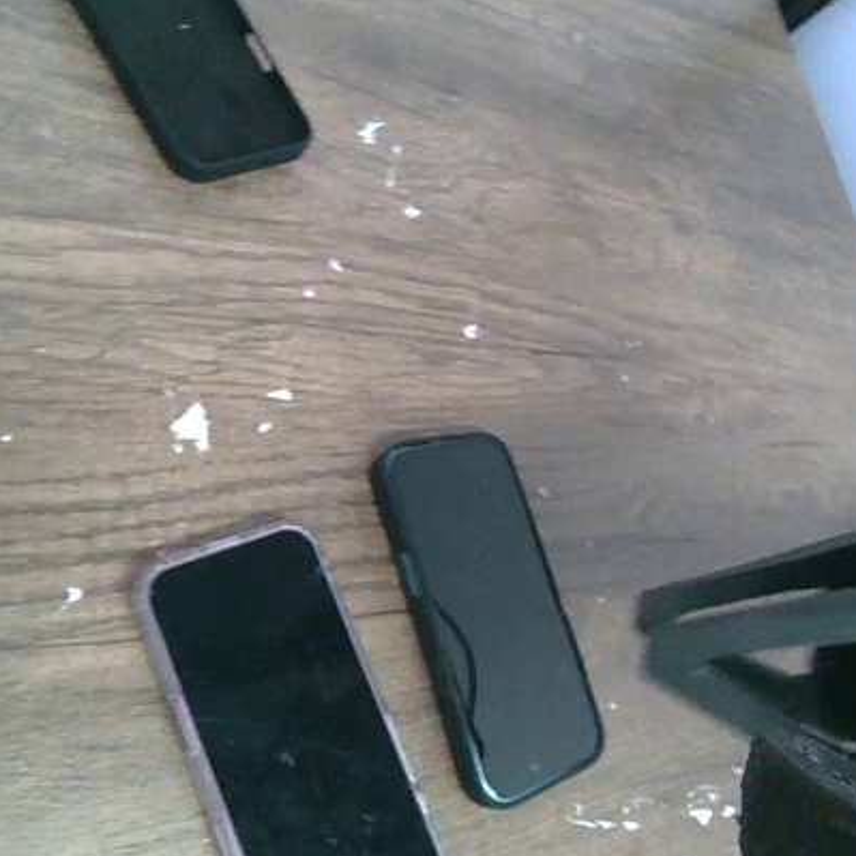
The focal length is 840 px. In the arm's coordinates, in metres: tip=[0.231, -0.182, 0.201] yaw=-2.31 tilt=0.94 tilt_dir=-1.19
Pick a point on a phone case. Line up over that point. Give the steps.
Phone case: pixel (215, 104)
Spot straight below the gripper: (21, 807)
Error right in the picture: about 0.041 m
Error up in the picture: about 0.286 m
Picture right, in the arm's axes = (cos(yaw), sin(yaw)) = (cos(-2.31), sin(-2.31)) = (-0.674, -0.739)
Picture up, in the arm's axes = (-sin(yaw), cos(yaw)) = (0.739, -0.674)
Move = error right * picture right + error up * picture up = 0.041 * (-0.674, -0.739) + 0.286 * (0.739, -0.674) = (0.184, -0.223) m
Goal = tip + move = (0.231, -0.182) + (0.184, -0.223) = (0.415, -0.405) m
Distance to move = sqrt(0.184^2 + (-0.223)^2) = 0.289 m
Lined up before the move (within 0.02 m)? 0.289 >= 0.02, so no
